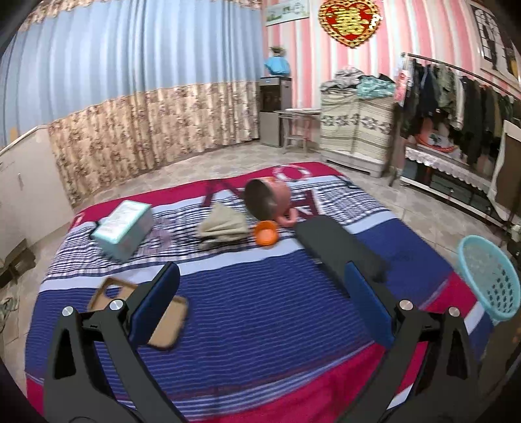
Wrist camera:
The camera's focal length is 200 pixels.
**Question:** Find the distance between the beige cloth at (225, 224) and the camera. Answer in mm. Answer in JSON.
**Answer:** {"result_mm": 312}

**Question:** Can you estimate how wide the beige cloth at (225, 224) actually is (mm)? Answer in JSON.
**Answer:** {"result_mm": 79}

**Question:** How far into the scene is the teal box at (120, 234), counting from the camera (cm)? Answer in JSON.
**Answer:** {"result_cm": 25.8}

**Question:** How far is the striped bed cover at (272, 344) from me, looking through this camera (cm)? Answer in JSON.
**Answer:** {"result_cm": 17.4}

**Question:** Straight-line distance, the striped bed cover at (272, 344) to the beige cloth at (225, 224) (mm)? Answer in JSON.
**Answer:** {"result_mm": 193}

